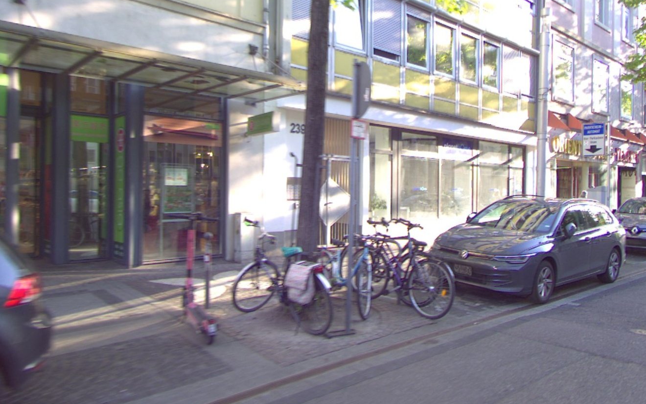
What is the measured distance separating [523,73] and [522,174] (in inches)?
138

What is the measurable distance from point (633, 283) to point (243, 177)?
7.21 m

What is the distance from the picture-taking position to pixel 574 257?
305 inches

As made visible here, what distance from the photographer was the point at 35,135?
898 cm

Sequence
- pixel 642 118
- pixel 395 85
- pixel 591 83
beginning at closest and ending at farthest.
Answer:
pixel 395 85
pixel 591 83
pixel 642 118

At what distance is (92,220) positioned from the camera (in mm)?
8702

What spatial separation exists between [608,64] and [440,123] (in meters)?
14.7

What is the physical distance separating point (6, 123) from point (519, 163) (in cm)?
1581

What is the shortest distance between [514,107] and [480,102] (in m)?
2.20

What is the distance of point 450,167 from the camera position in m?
18.9

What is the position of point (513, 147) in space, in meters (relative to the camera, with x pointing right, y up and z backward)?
(6.69, 1.85, -17.30)

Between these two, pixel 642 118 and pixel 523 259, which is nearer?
pixel 523 259

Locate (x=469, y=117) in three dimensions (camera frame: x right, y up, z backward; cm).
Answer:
(431, 242, -1443)

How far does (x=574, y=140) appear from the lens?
67.0 ft

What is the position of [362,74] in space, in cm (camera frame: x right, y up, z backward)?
(42, 132, -520)

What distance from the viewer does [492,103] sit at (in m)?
16.0

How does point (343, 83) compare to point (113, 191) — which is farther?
point (343, 83)

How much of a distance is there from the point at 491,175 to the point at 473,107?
4.99m

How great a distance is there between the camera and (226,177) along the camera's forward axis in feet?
31.0

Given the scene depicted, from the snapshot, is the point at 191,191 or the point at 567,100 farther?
the point at 567,100

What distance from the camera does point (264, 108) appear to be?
991 cm

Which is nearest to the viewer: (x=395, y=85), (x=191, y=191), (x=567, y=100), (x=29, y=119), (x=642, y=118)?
(x=29, y=119)

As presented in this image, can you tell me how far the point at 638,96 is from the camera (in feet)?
84.7
